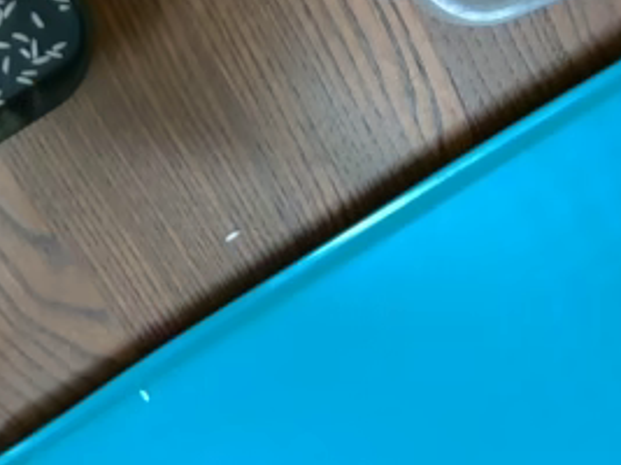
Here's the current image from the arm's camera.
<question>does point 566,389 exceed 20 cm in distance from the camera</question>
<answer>Yes</answer>
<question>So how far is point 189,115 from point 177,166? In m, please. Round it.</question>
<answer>Roughly 0.02 m</answer>
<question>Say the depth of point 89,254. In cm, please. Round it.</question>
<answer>Roughly 30 cm</answer>
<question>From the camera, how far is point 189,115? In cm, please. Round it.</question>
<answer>Roughly 29 cm</answer>
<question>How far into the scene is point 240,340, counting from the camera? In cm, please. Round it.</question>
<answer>Roughly 32 cm</answer>
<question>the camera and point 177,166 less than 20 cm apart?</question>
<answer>No</answer>
